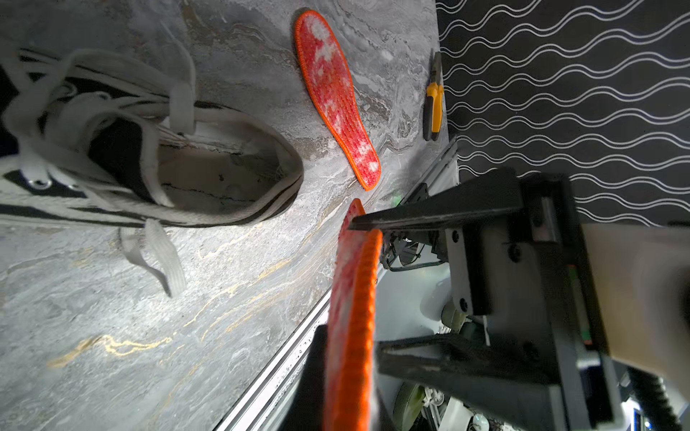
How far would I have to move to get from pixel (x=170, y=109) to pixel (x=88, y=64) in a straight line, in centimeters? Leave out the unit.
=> 9.5
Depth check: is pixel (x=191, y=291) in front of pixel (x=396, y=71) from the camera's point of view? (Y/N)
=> Y
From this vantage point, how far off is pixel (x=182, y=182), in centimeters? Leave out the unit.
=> 19.4
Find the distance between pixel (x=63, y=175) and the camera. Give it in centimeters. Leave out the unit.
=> 11.9
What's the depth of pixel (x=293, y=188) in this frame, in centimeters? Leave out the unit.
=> 20.6
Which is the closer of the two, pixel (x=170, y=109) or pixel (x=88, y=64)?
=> pixel (x=170, y=109)
